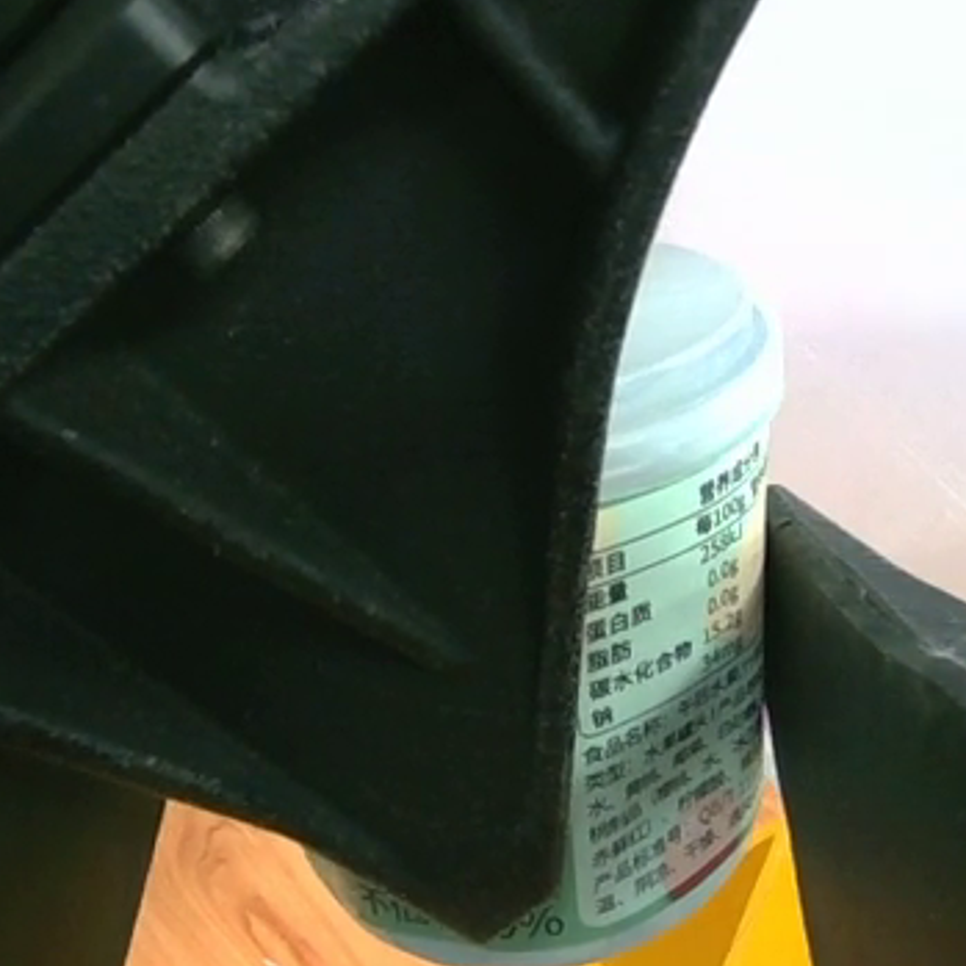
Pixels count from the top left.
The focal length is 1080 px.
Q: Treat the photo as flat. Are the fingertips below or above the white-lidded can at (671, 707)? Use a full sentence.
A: In the photo, the fingertips are above the white-lidded can at (671, 707).
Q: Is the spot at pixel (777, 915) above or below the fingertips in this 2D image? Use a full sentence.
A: The spot at pixel (777, 915) appears below the fingertips in the 2D image.
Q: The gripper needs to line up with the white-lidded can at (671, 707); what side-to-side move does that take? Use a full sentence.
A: Centering the tool tip on the white-lidded can at (671, 707) calls for a sideways translation of 2.2 cm to the right.
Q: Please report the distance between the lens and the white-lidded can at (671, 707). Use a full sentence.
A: In camera coordinates, the white-lidded can at (671, 707) has a depth of 11.3 cm.
